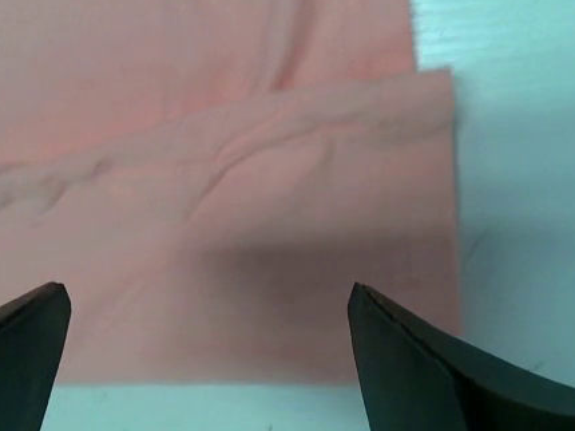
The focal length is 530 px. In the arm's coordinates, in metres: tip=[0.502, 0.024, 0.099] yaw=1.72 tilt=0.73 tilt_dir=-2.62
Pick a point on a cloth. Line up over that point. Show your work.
Cloth: at (169, 114)
Going straight down, the gripper lands at: (278, 234)
Error right in the image: about -0.051 m
Error up in the image: about 0.051 m
Image right, in the arm's axes = (cos(yaw), sin(yaw)) = (cos(1.72), sin(1.72)) = (-0.149, 0.989)
Image up, in the arm's axes = (-sin(yaw), cos(yaw)) = (-0.989, -0.149)
Move = error right * image right + error up * image up = -0.051 * (-0.149, 0.989) + 0.051 * (-0.989, -0.149) = (-0.043, -0.058) m
Goal = tip + move = (0.502, 0.024) + (-0.043, -0.058) = (0.459, -0.034) m
Length of the move = sqrt((-0.043)^2 + (-0.058)^2) = 0.072 m
Lined up to begin with (within 0.02 m)? 0.072 >= 0.02, so no
